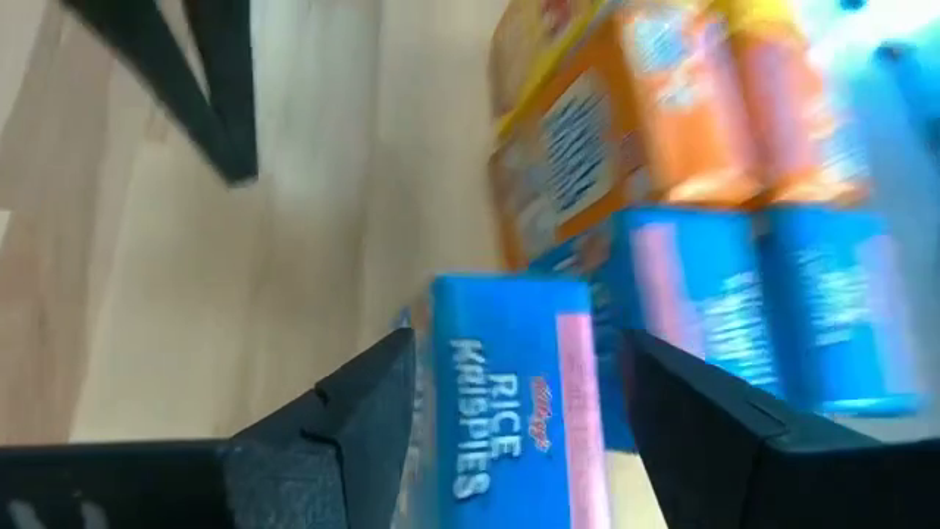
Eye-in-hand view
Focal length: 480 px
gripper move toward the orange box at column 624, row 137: 4 centimetres right, 4 centimetres up, 8 centimetres forward
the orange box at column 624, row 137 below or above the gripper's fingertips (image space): above
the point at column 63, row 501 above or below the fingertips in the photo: below
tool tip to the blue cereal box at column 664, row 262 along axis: 3 centimetres
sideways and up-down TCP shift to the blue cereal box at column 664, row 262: 4 centimetres right, 1 centimetre up
